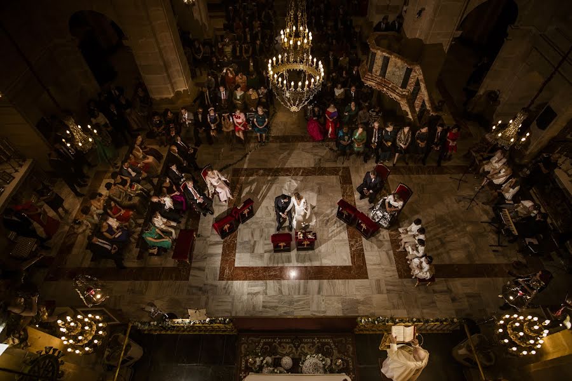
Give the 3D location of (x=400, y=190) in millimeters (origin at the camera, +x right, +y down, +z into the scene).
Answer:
(3022, 8, 8680)

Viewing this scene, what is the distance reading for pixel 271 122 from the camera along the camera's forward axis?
40.2ft

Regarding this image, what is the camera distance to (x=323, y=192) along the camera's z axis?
9.95 meters

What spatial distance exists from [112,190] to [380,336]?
25.0 ft

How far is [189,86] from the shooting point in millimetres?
12438

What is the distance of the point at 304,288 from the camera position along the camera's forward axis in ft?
26.0

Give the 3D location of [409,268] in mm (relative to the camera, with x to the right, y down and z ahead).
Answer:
(3089, 1961, 8188)

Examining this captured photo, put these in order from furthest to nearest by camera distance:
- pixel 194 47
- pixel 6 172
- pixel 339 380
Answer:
pixel 194 47, pixel 6 172, pixel 339 380

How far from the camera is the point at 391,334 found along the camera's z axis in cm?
624

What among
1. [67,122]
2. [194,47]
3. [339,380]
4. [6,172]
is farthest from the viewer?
[194,47]

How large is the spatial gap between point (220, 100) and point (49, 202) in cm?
621

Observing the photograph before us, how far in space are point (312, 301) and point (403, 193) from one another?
143 inches

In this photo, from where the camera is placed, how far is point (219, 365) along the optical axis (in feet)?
22.9

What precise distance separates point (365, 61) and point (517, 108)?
5139 millimetres

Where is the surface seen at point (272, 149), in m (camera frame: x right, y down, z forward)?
(-0.45, -1.41, 11.29)

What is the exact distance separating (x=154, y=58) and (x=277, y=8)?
30.5 feet

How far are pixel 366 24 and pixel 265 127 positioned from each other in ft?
29.2

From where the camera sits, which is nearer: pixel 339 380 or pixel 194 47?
pixel 339 380

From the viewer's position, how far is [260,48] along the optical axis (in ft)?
48.0

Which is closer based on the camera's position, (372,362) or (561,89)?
(372,362)

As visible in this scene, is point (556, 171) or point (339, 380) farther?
point (556, 171)

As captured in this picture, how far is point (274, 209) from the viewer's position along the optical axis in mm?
9547

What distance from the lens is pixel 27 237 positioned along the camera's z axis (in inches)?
336
